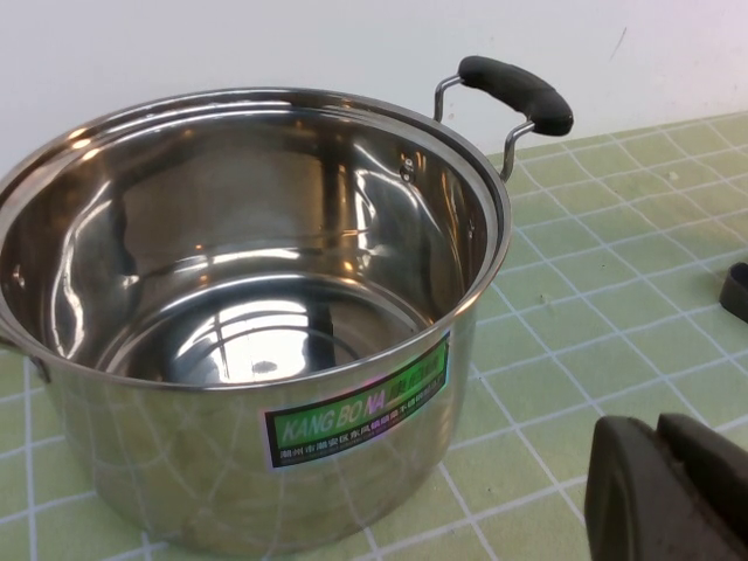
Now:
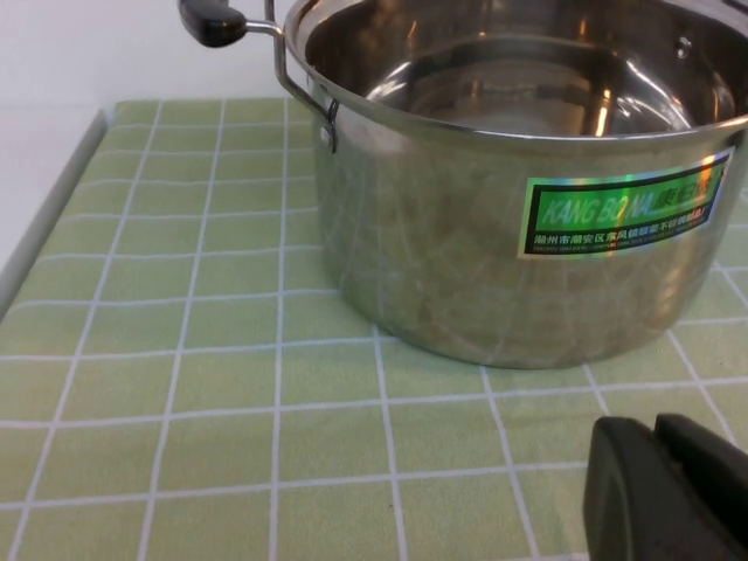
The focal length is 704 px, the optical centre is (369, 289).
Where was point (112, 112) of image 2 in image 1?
out of view
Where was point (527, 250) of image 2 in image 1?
[276, 465]
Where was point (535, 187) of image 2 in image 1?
[267, 414]
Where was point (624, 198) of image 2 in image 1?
[358, 402]
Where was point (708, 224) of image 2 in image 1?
[448, 383]
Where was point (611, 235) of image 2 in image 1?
[355, 433]
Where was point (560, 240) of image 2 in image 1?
[306, 450]
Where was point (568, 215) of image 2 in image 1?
[307, 429]
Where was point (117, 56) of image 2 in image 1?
out of view
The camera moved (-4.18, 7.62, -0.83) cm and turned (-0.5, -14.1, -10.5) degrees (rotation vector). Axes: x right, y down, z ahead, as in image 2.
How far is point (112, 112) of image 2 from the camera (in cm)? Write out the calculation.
In image 1: out of view, so can't triangulate
Estimated depth ≈ 57.1 cm
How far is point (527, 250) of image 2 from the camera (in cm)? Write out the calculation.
In image 1: (276, 465)
Lens distortion: small
With the camera's turn undone = (276, 465) rotated by (0.5, 14.1, 10.5) degrees = (419, 453)
Shift in y = 453 - 250 = 203 px
Pixels from centre = 453 - 289 = 164 px
Depth = (focal length × move down - pixels from centre × move ahead) / shift = (704 × 7.62 - 164 × (-0.83)) / 203 = (5364.48 - (-136.12)) / 203 = 5500.6 / 203 = 27.1 cm
